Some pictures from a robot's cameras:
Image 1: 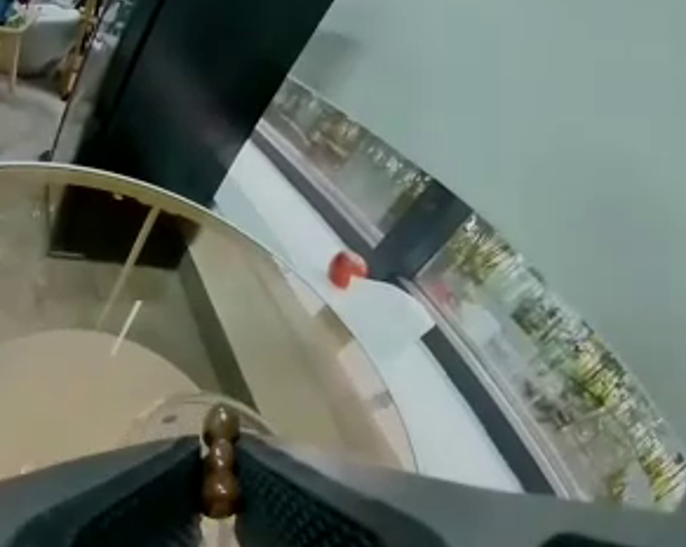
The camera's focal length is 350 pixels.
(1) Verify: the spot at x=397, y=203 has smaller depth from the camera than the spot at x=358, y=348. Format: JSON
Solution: {"value": false}
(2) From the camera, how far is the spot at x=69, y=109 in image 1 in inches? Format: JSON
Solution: {"value_in": 28.9}
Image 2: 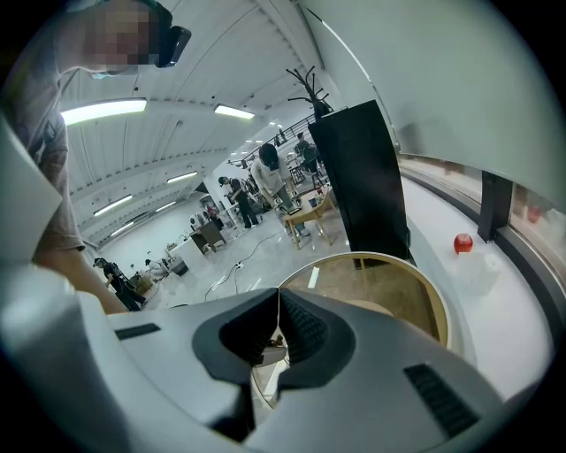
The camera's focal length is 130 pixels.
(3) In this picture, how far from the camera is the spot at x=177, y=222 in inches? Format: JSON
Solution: {"value_in": 171.8}
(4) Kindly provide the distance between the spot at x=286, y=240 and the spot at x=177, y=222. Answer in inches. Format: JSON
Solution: {"value_in": 184.4}
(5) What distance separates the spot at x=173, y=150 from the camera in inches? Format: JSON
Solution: {"value_in": 104.7}
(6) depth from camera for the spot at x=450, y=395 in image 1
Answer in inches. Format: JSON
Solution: {"value_in": 30.1}
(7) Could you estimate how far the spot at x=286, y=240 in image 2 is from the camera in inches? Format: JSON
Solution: {"value_in": 81.4}
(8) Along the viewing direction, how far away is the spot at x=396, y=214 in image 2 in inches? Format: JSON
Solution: {"value_in": 26.3}
